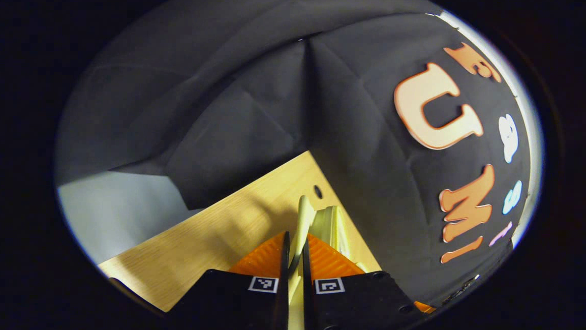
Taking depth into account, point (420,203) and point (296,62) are 82 centimeters apart.
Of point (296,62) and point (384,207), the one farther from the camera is point (384,207).
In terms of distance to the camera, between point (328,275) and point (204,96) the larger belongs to point (204,96).
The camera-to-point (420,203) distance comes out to 52 centimeters.
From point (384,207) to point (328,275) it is 66 centimeters.
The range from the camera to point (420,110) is 42 centimeters.
